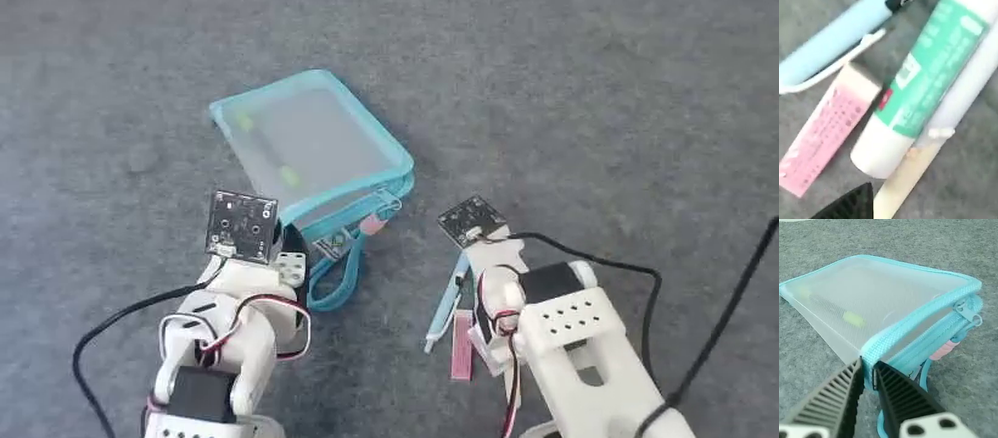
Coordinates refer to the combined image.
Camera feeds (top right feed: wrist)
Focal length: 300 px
Operator: Let me know the length of the pink eraser @ <823, 137>.
(a) 5.9 cm
(b) 4.0 cm
(c) 8.9 cm
(d) 2.7 cm
Robot: (a)
Operator: How much is the width of the pink eraser @ <823, 137>?
Robot: 1.6 cm.
